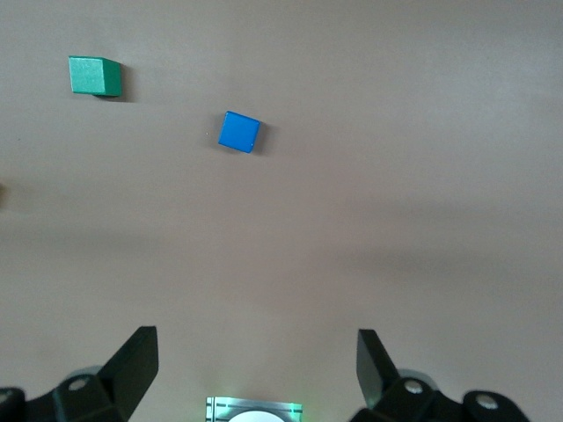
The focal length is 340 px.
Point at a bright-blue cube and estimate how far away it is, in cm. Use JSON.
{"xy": [239, 132], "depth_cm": 49.7}
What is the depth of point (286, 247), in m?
0.595
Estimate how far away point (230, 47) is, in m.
0.510
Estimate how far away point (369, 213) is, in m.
0.577
